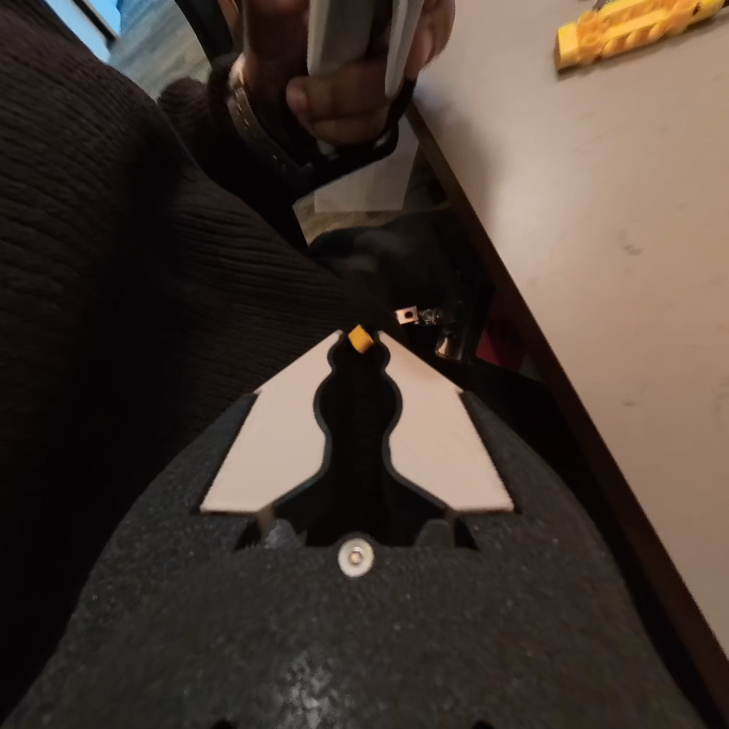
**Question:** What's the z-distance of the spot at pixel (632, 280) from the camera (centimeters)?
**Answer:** 11.1 centimeters

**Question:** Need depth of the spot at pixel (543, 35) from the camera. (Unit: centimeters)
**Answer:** 16.4 centimeters

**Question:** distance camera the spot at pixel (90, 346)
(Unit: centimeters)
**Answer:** 11.1 centimeters

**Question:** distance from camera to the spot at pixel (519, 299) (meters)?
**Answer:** 0.127 meters

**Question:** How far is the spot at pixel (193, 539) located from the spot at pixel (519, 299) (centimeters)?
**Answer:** 13.3 centimeters

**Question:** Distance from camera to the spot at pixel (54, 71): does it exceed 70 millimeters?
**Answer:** yep

